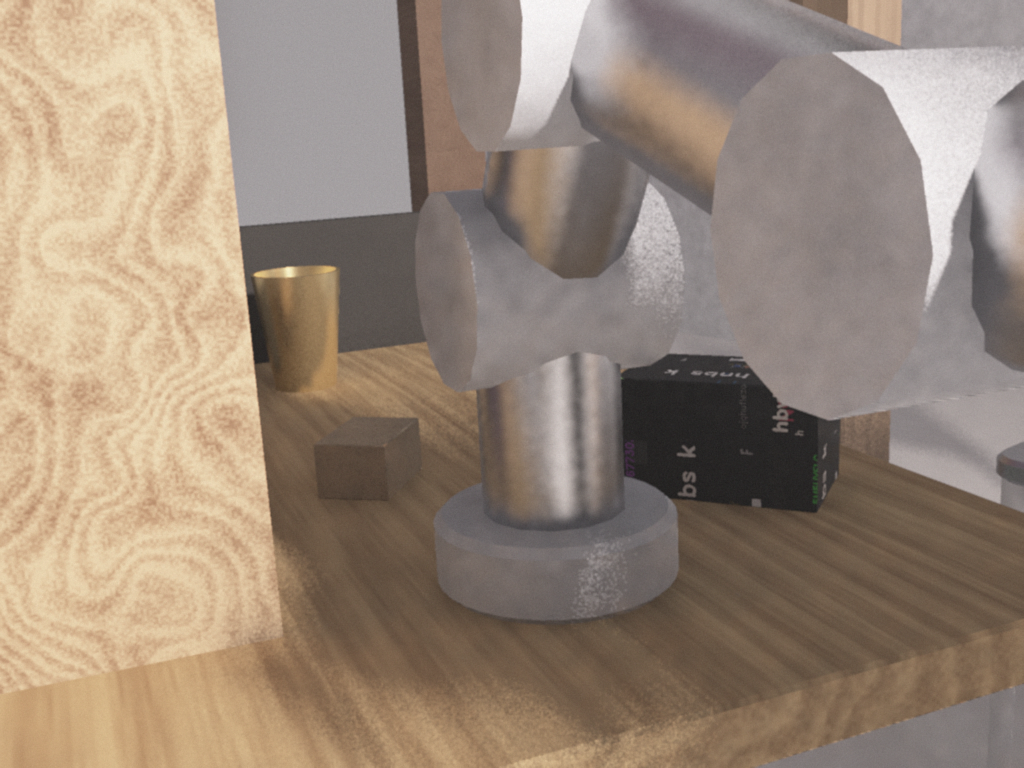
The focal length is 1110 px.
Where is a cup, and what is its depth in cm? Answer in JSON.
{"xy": [300, 325], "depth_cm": 90.6}
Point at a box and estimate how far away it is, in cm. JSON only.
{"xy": [723, 436], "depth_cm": 60.1}
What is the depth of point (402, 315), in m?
1.10
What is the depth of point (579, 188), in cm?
42.4
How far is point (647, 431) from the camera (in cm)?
62.0
